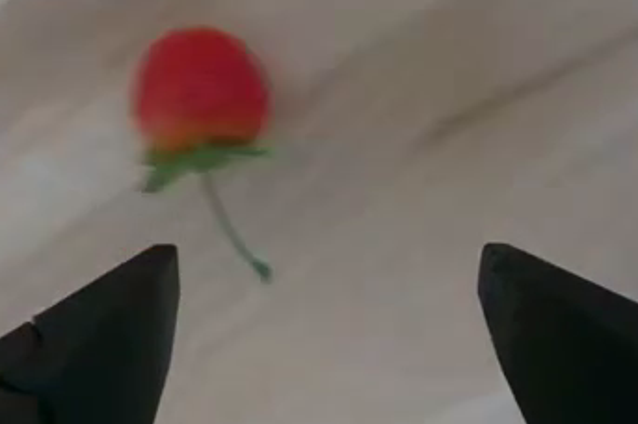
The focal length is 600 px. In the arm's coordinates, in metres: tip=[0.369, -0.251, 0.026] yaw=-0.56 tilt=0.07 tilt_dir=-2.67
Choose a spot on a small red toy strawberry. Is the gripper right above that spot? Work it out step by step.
Small red toy strawberry: pixel (203, 101)
Where the gripper would land: (330, 208)
Gap right in the image ≈ -0.025 m
Gap up in the image ≈ 0.027 m
Image right, in the arm's axes = (cos(yaw), sin(yaw)) = (cos(-0.56), sin(-0.56)) = (0.847, -0.531)
Image up, in the arm's axes = (-sin(yaw), cos(yaw)) = (0.531, 0.847)
Move = gap right · image right + gap up · image up = -0.025 · (0.847, -0.531) + 0.027 · (0.531, 0.847) = (-0.007, 0.036) m
Goal = tip + move = (0.369, -0.251) + (-0.007, 0.036) = (0.362, -0.215) m
Length of the move = √((-0.007)² + 0.036²) = 0.037 m
Lined up (within 0.02 m)? 0.037 ≥ 0.02, so no
